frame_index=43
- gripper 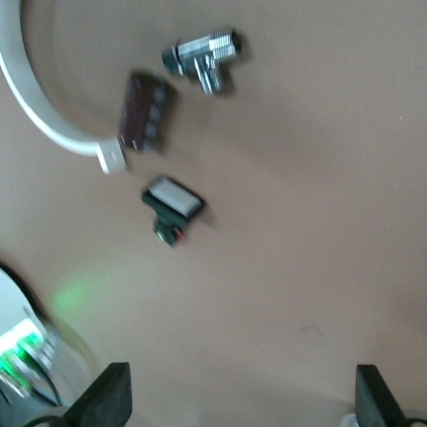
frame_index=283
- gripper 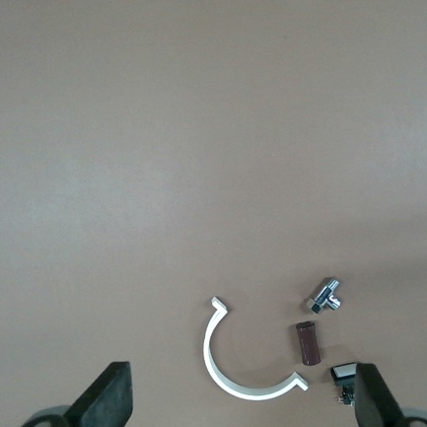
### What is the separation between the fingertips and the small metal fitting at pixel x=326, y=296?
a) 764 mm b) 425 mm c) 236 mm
b

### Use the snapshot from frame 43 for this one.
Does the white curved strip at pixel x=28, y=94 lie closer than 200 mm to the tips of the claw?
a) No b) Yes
a

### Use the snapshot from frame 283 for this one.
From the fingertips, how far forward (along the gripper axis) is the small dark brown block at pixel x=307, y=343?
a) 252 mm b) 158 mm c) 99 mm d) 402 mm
d

